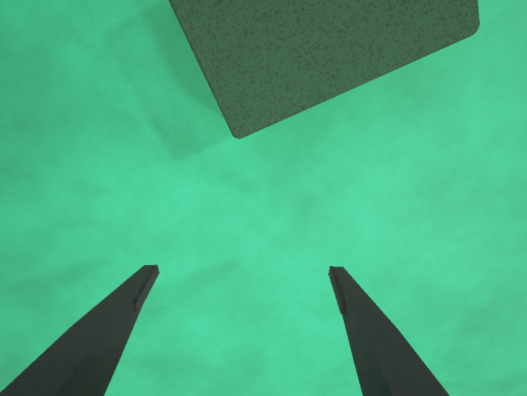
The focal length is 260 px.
| the spot at pixel column 12, row 255 side relative to gripper (left/right) | Left. |
| the sponge separation from fingertips | 10.0 centimetres. |
| side shift to align with the spot at pixel column 389, row 171 | Right by 8.5 centimetres. |
| jaw alignment to the spot at pixel column 489, row 297 | Right by 17.9 centimetres; down by 6.5 centimetres. |
